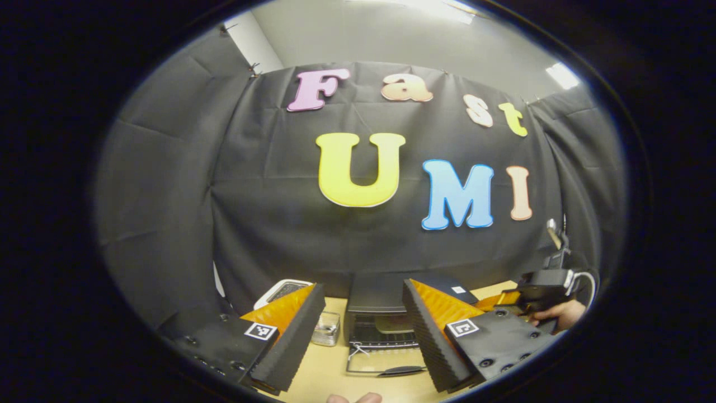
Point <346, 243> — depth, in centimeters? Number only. 65.0
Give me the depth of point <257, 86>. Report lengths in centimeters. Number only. 66.3
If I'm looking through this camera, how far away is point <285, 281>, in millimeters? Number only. 500
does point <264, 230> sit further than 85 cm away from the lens no
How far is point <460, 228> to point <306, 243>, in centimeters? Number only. 62.2
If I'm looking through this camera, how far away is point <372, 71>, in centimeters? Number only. 67.4
